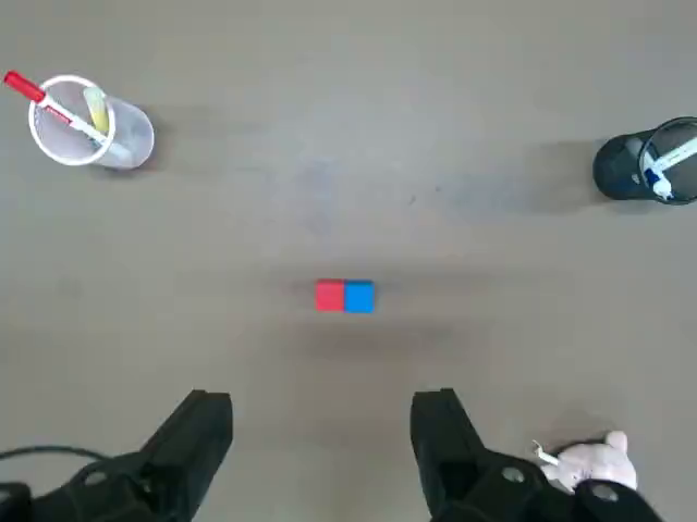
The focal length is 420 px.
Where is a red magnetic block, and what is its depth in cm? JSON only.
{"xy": [331, 297], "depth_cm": 52.2}
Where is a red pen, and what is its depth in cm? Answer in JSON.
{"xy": [39, 102], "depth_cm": 42.8}
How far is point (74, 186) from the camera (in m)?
0.535
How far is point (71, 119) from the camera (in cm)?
45.0
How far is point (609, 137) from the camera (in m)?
0.520
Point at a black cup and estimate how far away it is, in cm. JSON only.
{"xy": [648, 175], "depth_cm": 45.6}
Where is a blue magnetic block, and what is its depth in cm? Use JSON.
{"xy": [361, 297], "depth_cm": 52.2}
